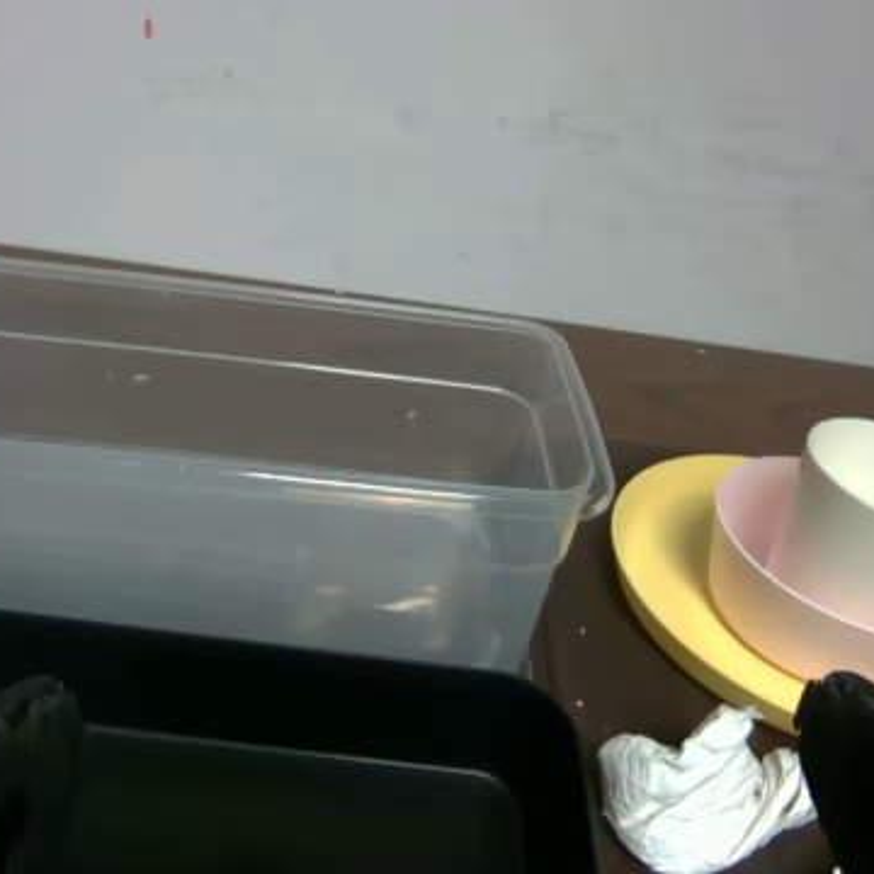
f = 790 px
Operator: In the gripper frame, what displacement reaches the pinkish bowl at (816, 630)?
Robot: 14.5 centimeters to the right, 12.6 centimeters down, 16.7 centimeters forward.
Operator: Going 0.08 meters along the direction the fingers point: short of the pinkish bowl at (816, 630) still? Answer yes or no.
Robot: Yes.
